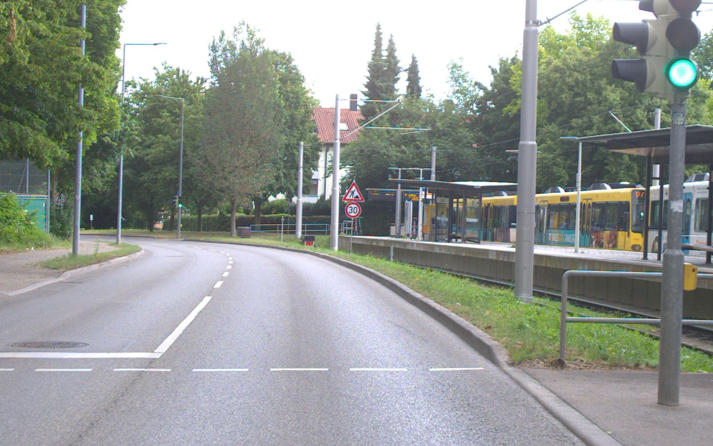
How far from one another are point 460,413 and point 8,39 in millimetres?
13395

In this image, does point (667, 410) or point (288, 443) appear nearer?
point (288, 443)

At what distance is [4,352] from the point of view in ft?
50.0

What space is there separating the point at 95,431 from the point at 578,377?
16.3 ft

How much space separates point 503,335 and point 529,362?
7.27ft

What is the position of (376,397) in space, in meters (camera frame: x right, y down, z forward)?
(0.16, 1.41, 11.84)

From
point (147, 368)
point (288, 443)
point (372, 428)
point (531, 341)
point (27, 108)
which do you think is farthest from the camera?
point (27, 108)

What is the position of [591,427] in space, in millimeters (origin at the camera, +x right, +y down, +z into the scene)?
(1639, 1416, 10135)

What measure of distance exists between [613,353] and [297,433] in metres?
5.05

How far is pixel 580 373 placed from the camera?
43.7ft

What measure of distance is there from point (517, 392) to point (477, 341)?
4186 mm

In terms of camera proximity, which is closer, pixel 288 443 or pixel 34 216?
pixel 288 443

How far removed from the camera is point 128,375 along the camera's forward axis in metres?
13.3

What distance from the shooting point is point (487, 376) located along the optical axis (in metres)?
13.4

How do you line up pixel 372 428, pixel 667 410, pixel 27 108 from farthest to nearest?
pixel 27 108, pixel 667 410, pixel 372 428

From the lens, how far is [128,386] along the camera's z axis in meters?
12.5

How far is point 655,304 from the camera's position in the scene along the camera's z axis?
35.0 metres

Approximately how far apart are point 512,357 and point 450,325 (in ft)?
16.6

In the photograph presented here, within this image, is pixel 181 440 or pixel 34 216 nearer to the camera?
pixel 181 440

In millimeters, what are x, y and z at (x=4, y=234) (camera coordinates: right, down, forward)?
(-12672, 418, 52415)

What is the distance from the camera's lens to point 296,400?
11677mm

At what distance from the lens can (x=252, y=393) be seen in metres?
12.1

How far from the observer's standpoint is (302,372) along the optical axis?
1366 cm
